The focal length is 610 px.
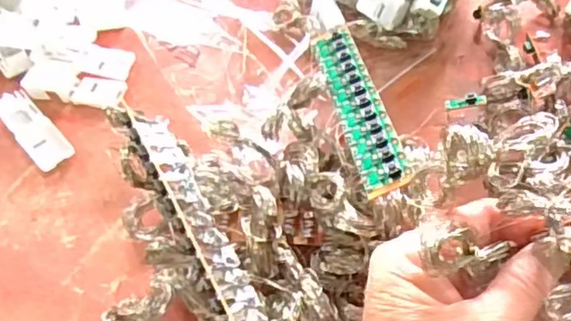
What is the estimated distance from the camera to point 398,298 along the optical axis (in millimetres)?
208

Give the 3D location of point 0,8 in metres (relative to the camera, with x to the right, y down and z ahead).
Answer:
(-0.170, -0.092, 0.431)

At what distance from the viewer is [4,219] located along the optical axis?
0.36 metres

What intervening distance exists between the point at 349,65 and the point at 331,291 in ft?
0.38

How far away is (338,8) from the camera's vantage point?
38.0 centimetres

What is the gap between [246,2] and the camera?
1.341ft

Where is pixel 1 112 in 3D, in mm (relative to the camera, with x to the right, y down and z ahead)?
(-155, -25, 387)

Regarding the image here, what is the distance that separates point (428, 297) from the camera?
207 mm

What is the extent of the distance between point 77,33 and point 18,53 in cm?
3.5

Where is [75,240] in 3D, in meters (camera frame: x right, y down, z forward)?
(-0.104, 0.043, 0.340)

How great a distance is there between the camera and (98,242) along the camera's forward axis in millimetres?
337

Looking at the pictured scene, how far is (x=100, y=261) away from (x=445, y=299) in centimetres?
19.0

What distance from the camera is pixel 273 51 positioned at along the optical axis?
38.0 centimetres

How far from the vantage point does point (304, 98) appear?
31.0cm

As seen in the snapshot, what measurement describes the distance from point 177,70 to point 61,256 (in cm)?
11.9

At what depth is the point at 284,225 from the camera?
0.29 meters
